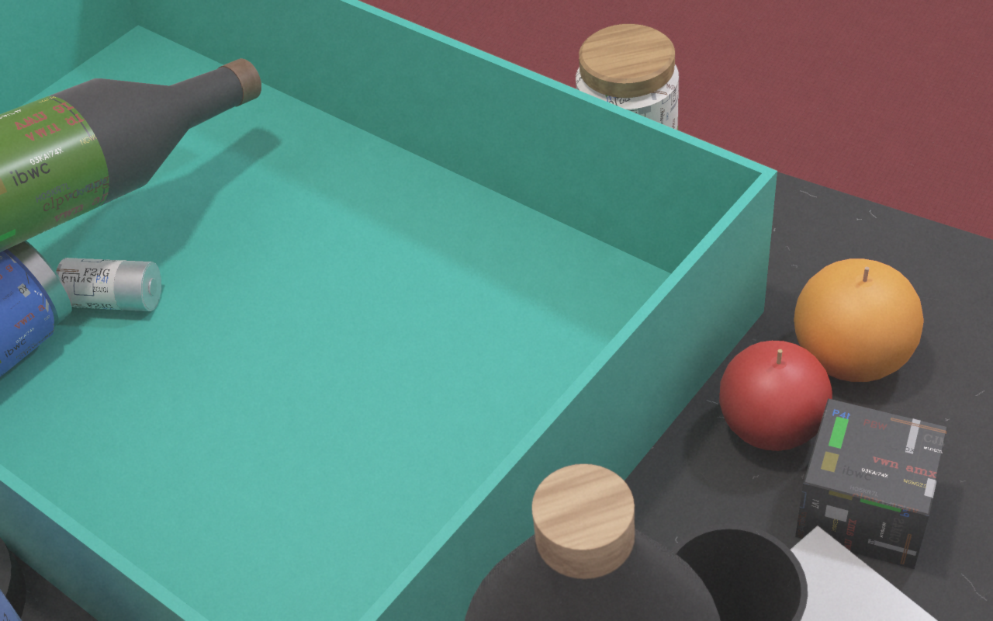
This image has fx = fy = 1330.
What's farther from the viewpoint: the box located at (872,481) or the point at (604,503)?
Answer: box located at (872,481)
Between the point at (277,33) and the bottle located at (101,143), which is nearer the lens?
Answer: bottle located at (101,143)
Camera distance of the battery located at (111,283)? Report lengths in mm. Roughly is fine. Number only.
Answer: 871
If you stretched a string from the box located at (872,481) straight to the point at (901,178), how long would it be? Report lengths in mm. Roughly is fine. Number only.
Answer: 1695
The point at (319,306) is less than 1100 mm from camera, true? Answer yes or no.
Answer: yes
